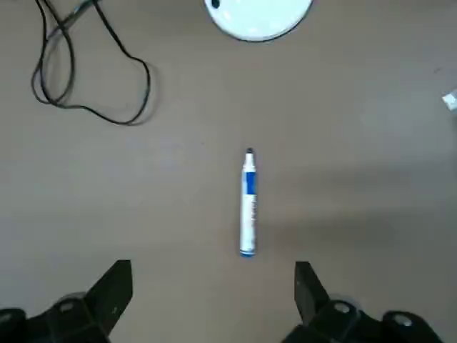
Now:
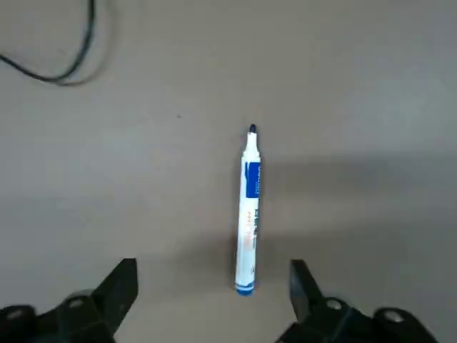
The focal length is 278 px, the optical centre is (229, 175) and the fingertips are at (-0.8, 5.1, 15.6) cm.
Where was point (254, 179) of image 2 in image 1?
[250, 183]
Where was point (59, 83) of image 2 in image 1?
[127, 124]
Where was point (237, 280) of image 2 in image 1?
[241, 247]
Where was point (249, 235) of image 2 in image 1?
[249, 218]
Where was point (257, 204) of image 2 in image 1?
[255, 198]
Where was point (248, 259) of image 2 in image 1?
[250, 234]
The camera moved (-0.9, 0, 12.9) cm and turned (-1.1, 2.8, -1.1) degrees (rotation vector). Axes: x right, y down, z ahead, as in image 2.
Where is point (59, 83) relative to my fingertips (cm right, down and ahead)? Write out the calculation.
Same point in image 1: (127, 124)
Lens distortion: small
With the camera's turn undone = (127, 124) rotated by (1.1, -2.8, 1.1) degrees = (112, 115)
Disparity in x = 112 - 59 = 53 px
Pixels from centre = 112 - 229 = -117 px
Depth = (focal length * move right - pixels from centre * move ahead) / disparity = (278 * (-0.9) - (-117) * 12.9) / 53 = (-250.2 - (-1509.3)) / 53 = 1259.1 / 53 = 23.8 cm
Right of the camera ~ -14.7 cm
Down from the camera ~ -8.0 cm
Offset = (right, down, depth) - fingertips = (-14.7, -8.0, 23.8) - (-0.8, 5.1, 15.6) = (-13.9, -13.1, 8.2) cm
Between the fingers? no
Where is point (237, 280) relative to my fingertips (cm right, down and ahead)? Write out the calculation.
Same point in image 1: (241, 247)
Lens distortion: small
With the camera's turn undone = (241, 247) rotated by (1.1, -2.8, 1.1) degrees = (226, 241)
Disparity in y = 241 - 280 = -39 px
Pixels from centre = 241 - 175 = 66 px
Depth = (focal length * move down - pixels from centre * move ahead) / disparity = (278 * 0 - 66 * 12.9) / (-39) = (0 - 851.4) / (-39) = -851.4 / (-39) = 21.8 cm
Right of the camera = (x - centre x) * depth / focal length = (237 - 229) * 21.8 / 278 = 0.6 cm
Down from the camera = (y - centre y) * depth / focal length = (280 - 175) * 21.8 / 278 = 8.2 cm
Offset = (right, down, depth) - fingertips = (0.6, 8.2, 21.8) - (-0.8, 5.1, 15.6) = (1.4, 3.1, 6.2) cm
Between the fingers? no
